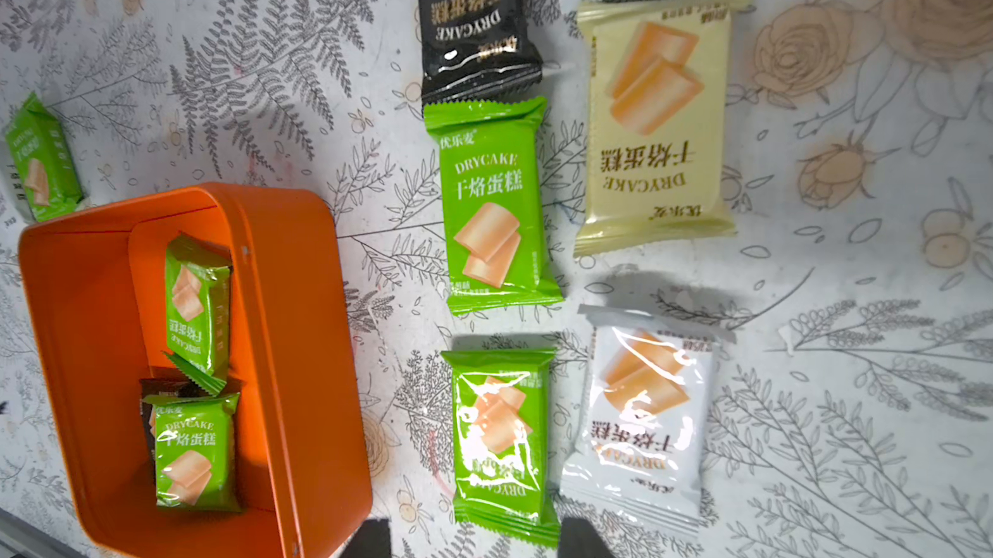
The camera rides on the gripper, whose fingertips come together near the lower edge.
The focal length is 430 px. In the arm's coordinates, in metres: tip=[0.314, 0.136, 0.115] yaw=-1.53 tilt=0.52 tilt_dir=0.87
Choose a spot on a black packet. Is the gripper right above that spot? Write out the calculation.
Black packet: pixel (481, 60)
Where the gripper would land: (566, 396)
Gap right in the picture ≈ -0.033 m
Gap up in the picture ≈ 0.127 m
Picture right, in the arm's axes = (cos(yaw), sin(yaw)) = (cos(-1.53), sin(-1.53)) = (0.041, -0.999)
Picture up, in the arm's axes = (-sin(yaw), cos(yaw)) = (0.999, 0.041)
Move = gap right × picture right + gap up × picture up = -0.033 × (0.041, -0.999) + 0.127 × (0.999, 0.041) = (0.126, 0.038) m
Goal = tip + move = (0.314, 0.136) + (0.126, 0.038) = (0.440, 0.174) m
Length of the move = √(0.126² + 0.038²) = 0.132 m
Lined up (within 0.02 m)? 0.132 ≥ 0.02, so no
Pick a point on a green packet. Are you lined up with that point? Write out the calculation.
Green packet: pixel (481, 131)
Where the gripper would land: (566, 396)
Gap right in the picture ≈ -0.033 m
Gap up in the picture ≈ 0.102 m
Picture right, in the arm's axes = (cos(yaw), sin(yaw)) = (cos(-1.53), sin(-1.53)) = (0.041, -0.999)
Picture up, in the arm's axes = (-sin(yaw), cos(yaw)) = (0.999, 0.041)
Move = gap right × picture right + gap up × picture up = -0.033 × (0.041, -0.999) + 0.102 × (0.999, 0.041) = (0.101, 0.037) m
Goal = tip + move = (0.314, 0.136) + (0.101, 0.037) = (0.415, 0.173) m
Length of the move = √(0.101² + 0.037²) = 0.108 m
Lined up (within 0.02 m)? 0.108 ≥ 0.02, so no
